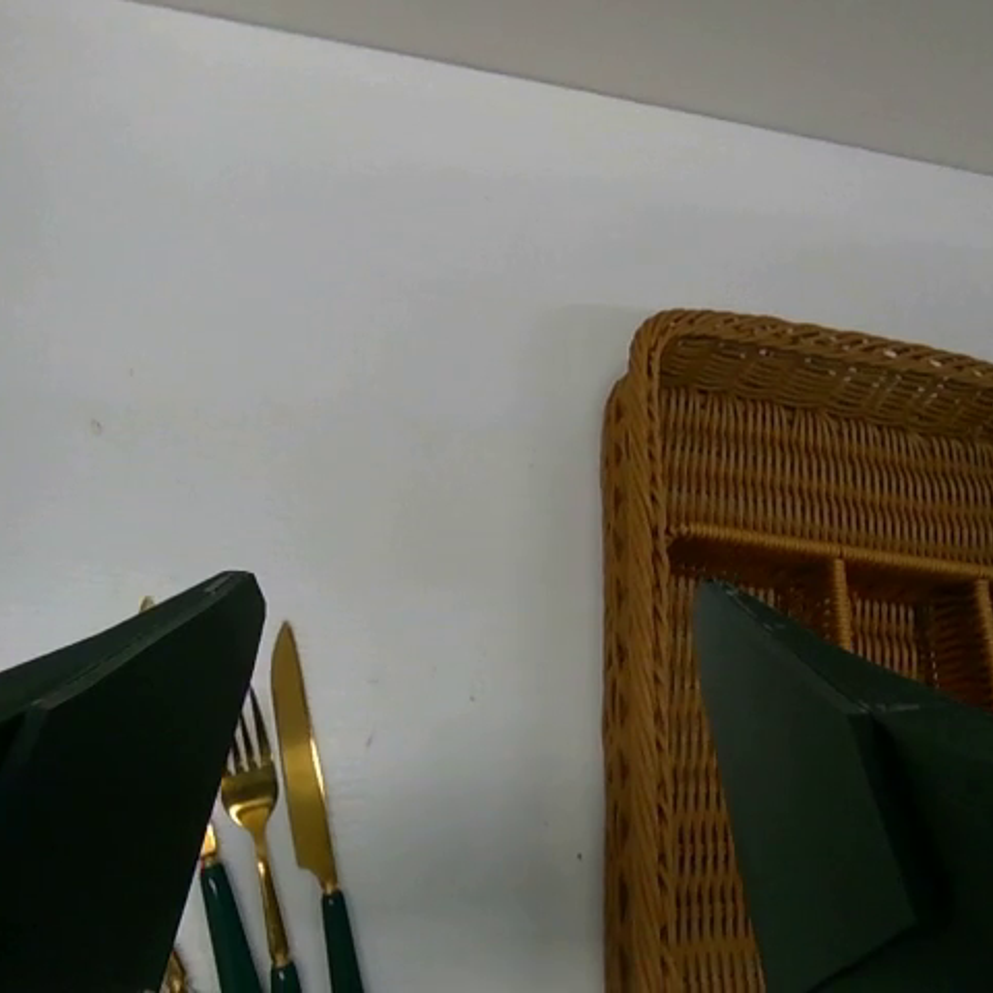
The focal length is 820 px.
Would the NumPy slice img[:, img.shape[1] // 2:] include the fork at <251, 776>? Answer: No
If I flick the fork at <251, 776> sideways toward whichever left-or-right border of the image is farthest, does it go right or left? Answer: Right
